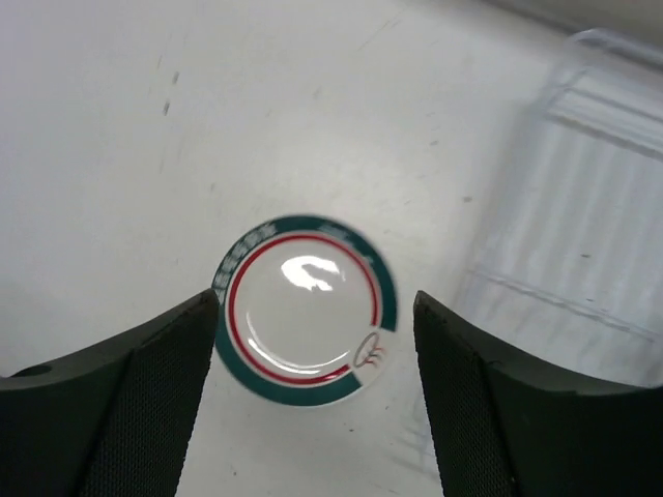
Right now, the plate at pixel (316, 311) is 30.2 cm from the gripper tips.
